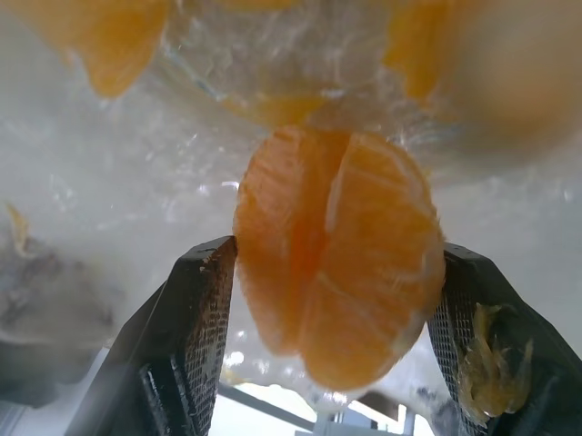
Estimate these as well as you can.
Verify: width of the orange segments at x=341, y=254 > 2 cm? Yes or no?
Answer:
yes
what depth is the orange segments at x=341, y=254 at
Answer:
3.1 in
